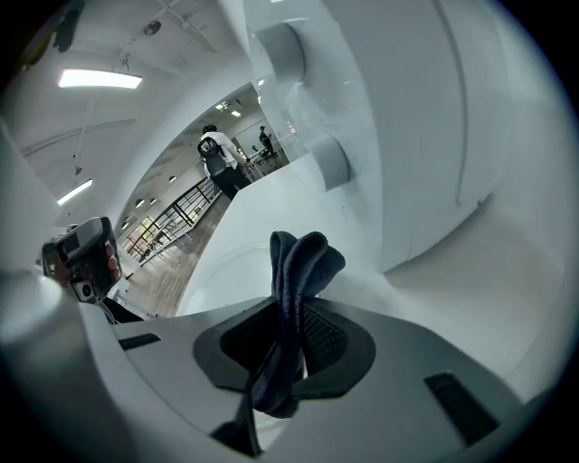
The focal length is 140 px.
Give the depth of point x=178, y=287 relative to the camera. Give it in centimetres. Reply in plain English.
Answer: Point x=178, y=287 lies at roughly 176 cm from the camera.
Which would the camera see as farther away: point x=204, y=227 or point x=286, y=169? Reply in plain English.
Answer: As for point x=204, y=227 and point x=286, y=169, the farther away is point x=204, y=227.
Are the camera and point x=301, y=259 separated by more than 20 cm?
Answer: nope
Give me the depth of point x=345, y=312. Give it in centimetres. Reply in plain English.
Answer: The camera's distance to point x=345, y=312 comes out to 7 cm.
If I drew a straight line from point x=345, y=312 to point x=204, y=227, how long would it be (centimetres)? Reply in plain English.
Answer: The distance of point x=345, y=312 from point x=204, y=227 is about 404 cm.
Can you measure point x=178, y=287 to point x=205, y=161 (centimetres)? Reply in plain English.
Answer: From point x=178, y=287 to point x=205, y=161 it is 196 cm.
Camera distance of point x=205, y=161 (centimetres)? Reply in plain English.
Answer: The distance from the camera to point x=205, y=161 is 149 cm.
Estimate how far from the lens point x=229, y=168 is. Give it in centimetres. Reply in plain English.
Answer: Point x=229, y=168 is at a depth of 167 cm.
